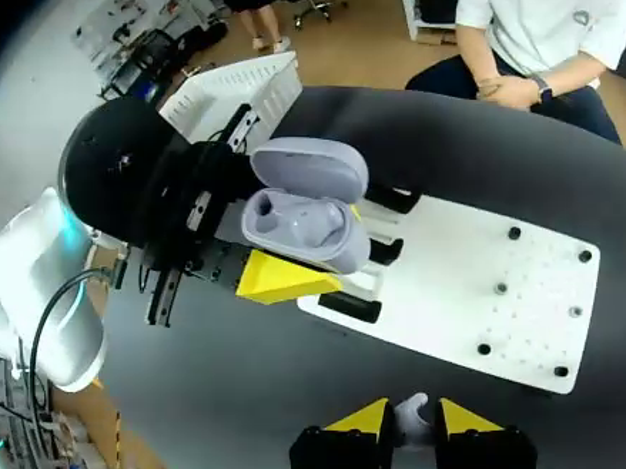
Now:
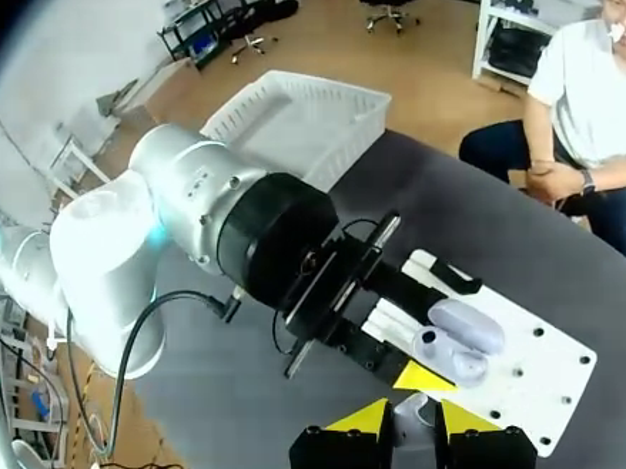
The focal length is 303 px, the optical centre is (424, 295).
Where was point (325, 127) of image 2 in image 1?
hidden
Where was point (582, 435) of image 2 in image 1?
[607, 352]
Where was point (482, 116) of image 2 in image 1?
hidden
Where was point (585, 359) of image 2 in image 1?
[585, 256]
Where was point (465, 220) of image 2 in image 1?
[399, 139]
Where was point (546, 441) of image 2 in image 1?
[563, 371]
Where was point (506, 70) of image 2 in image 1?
[443, 22]
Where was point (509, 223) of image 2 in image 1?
[450, 128]
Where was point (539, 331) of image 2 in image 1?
[515, 231]
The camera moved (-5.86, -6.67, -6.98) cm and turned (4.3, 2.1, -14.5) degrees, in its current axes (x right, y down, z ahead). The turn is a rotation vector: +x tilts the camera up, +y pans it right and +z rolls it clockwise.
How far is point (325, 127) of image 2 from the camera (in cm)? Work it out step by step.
Same point in image 1: hidden, so can't triangulate
Depth ≈ 49.7 cm
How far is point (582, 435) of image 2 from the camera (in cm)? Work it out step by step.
Same point in image 1: (607, 352)
Lens distortion: too large to triangulate
Depth ≈ 34.3 cm
